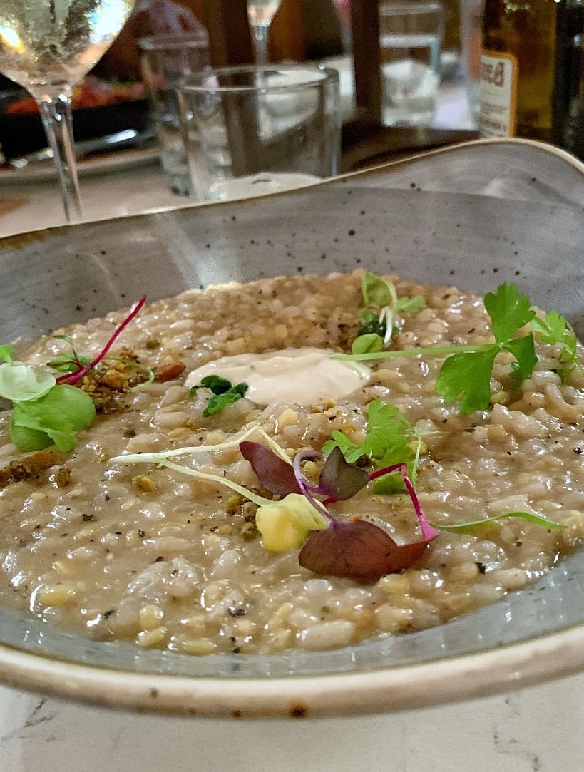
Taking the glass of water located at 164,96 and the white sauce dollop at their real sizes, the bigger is the glass of water.
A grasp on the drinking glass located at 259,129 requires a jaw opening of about 73 millimetres.
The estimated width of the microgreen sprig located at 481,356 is 33 millimetres.
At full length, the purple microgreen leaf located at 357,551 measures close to 29 millimetres.
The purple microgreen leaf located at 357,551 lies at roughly 274 millimetres from the camera.
